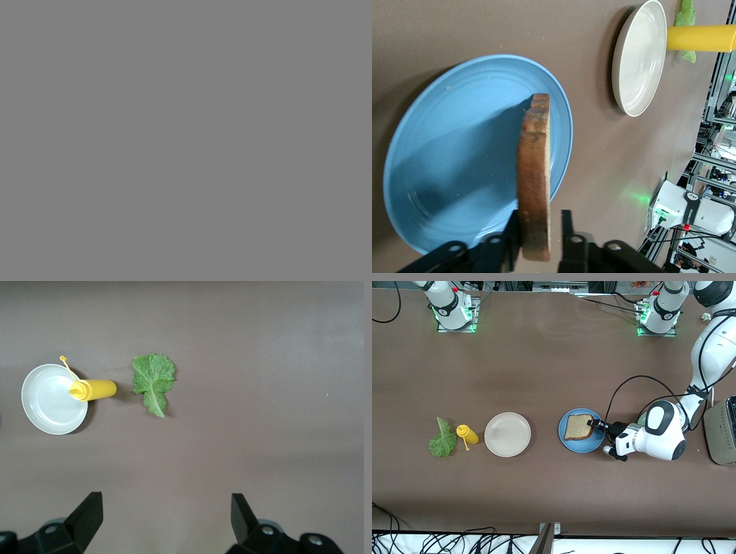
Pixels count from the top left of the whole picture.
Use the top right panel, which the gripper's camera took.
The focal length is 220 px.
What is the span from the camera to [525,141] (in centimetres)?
13.0

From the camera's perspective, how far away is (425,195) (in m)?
0.177

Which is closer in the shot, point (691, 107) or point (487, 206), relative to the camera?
point (487, 206)

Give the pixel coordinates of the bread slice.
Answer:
(535, 182)

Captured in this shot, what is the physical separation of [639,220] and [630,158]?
387mm

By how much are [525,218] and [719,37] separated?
1.677 ft

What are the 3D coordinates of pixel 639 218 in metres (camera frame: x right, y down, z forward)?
(0.305, 0.290, 0.804)

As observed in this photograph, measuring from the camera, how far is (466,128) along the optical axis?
0.626ft

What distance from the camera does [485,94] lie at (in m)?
0.198

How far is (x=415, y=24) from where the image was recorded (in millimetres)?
153

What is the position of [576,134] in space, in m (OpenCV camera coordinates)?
(0.032, -0.007, 0.342)

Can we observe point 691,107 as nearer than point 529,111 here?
No

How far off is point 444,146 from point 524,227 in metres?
0.097

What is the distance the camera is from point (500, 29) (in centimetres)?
20.1

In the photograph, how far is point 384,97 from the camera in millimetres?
150

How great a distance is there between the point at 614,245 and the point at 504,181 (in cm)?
15.5

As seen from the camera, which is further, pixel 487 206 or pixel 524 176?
pixel 487 206

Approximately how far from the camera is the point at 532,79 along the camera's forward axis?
227mm
